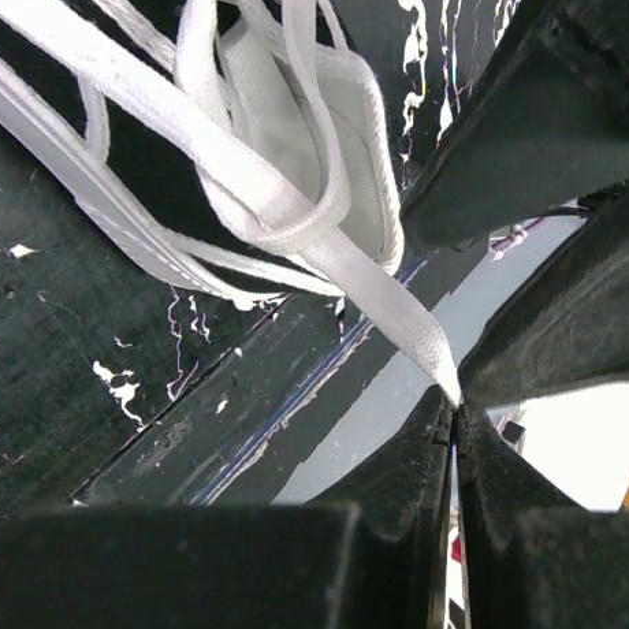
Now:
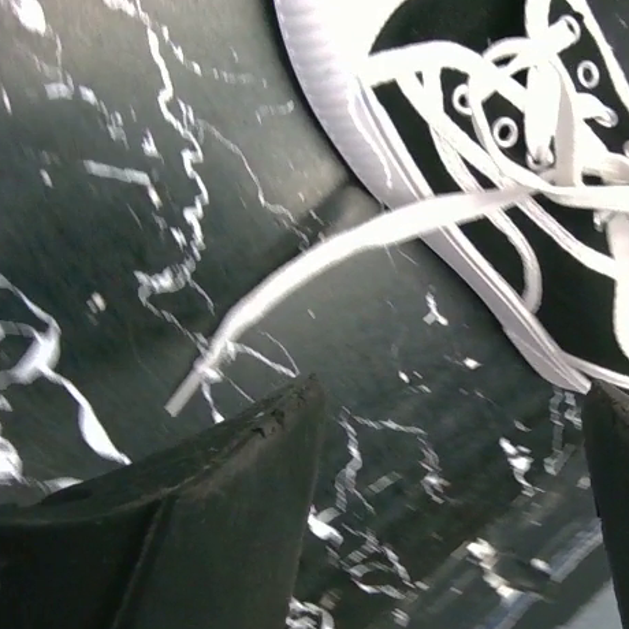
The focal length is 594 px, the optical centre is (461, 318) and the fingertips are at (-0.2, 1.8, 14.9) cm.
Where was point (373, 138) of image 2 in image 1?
out of view
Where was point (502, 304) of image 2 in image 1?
[53, 147]
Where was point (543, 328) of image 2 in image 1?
[125, 190]
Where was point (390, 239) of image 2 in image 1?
out of view
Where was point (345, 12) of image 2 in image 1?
out of view
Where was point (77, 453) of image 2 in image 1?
out of view
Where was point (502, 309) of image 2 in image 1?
[56, 157]
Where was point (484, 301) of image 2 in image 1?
[26, 146]
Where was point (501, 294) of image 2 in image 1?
[47, 131]
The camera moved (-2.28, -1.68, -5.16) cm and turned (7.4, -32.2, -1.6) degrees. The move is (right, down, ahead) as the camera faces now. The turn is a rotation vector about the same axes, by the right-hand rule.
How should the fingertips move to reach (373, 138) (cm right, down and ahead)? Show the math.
Same point in image 1: out of view, so can't triangulate
Estimated depth ≈ 18.8 cm
Right of the camera = (x - centre x) * depth / focal length = (373 - 461) * 18.8 / 594 = -2.8 cm
Down from the camera = (y - centre y) * depth / focal length = (138 - 318) * 18.8 / 594 = -5.7 cm
From the fingertips = (right, down, depth) - fingertips = (-2.8, -5.7, 18.8) - (-0.2, 1.8, 14.9) = (-2.6, -7.5, 3.9) cm
Between the fingers? no
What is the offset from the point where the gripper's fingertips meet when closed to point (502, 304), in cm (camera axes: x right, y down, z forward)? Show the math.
Same point in image 1: (53, 147)
Lens distortion: small
With the camera's turn undone = (53, 147) rotated by (-7.4, 32.2, 1.6) degrees = (445, 246)
Parallax in y = 246 - 304 = -58 px
Pixels from centre = 246 - 318 = -72 px
Depth = (focal length * move down - pixels from centre * move ahead) / parallax = (594 * (-1.68) - (-72) * (-5.16)) / (-58) = (-997.92 - 371.52) / (-58) = -1369.44 / (-58) = 23.6 cm
Right of the camera = (x - centre x) * depth / focal length = (502 - 461) * 23.6 / 594 = 1.6 cm
Down from the camera = (y - centre y) * depth / focal length = (304 - 318) * 23.6 / 594 = -0.6 cm
From the fingertips = (right, down, depth) - fingertips = (1.6, -0.6, 23.6) - (-0.2, 1.8, 14.9) = (1.8, -2.4, 8.7) cm
Between the fingers? no
